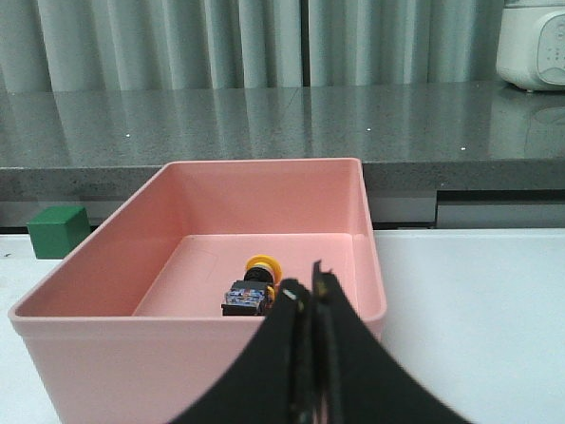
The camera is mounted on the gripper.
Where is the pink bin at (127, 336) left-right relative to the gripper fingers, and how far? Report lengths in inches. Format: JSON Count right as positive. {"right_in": -4.4}
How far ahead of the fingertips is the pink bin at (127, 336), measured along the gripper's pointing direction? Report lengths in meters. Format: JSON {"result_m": 0.142}
